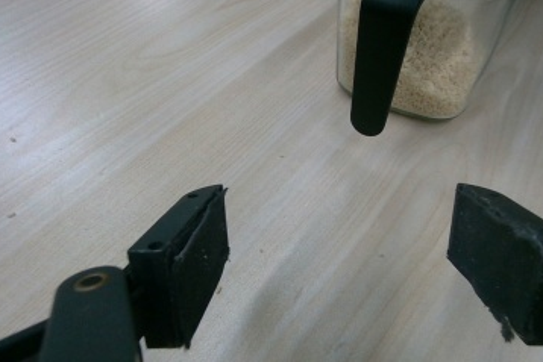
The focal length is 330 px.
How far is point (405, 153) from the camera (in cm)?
16.2
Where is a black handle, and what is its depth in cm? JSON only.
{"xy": [389, 14], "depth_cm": 10.7}
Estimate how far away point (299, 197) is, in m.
0.150
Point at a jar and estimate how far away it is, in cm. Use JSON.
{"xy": [431, 41], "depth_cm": 13.7}
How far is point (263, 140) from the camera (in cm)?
17.0
